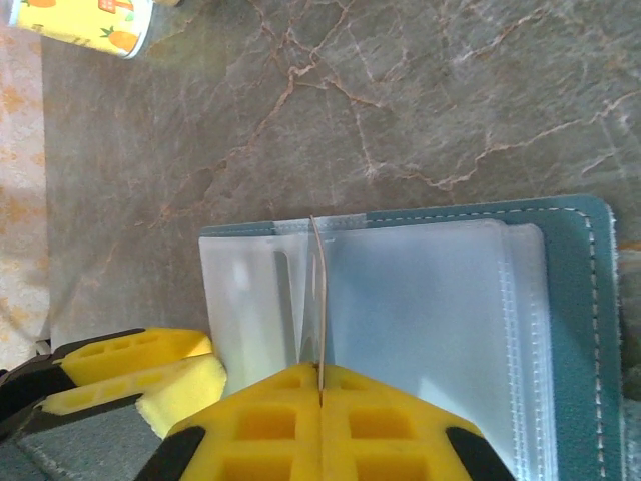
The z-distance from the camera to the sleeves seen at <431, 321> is 10 centimeters.
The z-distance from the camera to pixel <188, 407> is 15 centimeters.
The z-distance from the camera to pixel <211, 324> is 17 centimeters.
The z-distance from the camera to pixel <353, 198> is 13 centimeters.
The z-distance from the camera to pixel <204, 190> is 19 centimeters.
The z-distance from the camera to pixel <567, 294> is 8 centimeters.
